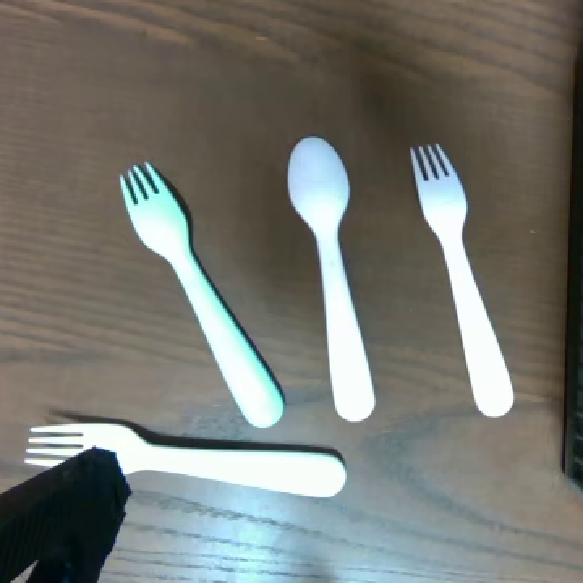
Q1. If the spoon at (318,178) were knocked directly away from the fork at (441,191), would it slide toward the right or left edge of the picture?
A1. left

Q2. Would nudging the fork at (441,191) a little to the right in the camera's view make the gap between the fork at (441,191) and the gripper larger or smaller?
A2. larger

